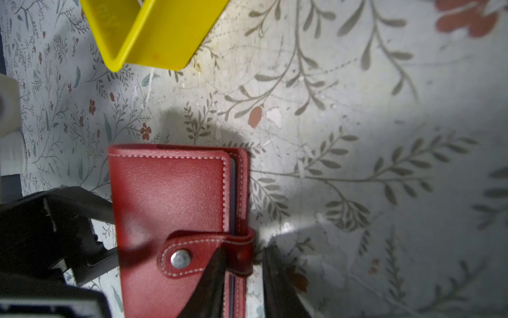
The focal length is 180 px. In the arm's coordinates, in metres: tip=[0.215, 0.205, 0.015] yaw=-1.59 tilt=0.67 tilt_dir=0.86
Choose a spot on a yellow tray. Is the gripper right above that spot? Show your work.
Yellow tray: at (153, 30)
Spot straight below the gripper: (247, 257)
Error right in the picture ≈ -0.032 m
Error up in the picture ≈ 0.103 m
Picture right, in the arm's axes = (cos(yaw), sin(yaw)) = (cos(-1.59), sin(-1.59)) = (-0.019, -1.000)
Picture up, in the arm's axes = (-sin(yaw), cos(yaw)) = (1.000, -0.019)
Move = error right * picture right + error up * picture up = -0.032 * (-0.019, -1.000) + 0.103 * (1.000, -0.019) = (0.104, 0.030) m
Target = tip + move = (0.215, 0.205) + (0.104, 0.030) = (0.319, 0.235) m
Length of the move = sqrt(0.104^2 + 0.030^2) = 0.108 m
Lined up (within 0.02 m)? 0.108 >= 0.02, so no
